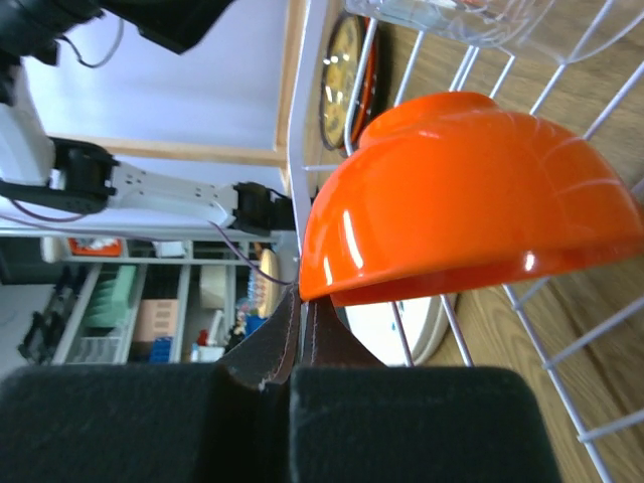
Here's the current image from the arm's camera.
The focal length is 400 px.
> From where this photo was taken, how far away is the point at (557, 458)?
Roughly 7.4 in
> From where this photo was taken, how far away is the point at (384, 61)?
Roughly 15.7 in
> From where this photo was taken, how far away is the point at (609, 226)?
Roughly 3.4 in
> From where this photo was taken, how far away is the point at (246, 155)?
Roughly 29.7 in
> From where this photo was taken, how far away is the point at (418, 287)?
Roughly 7.4 in
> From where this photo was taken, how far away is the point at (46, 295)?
Roughly 111.8 in
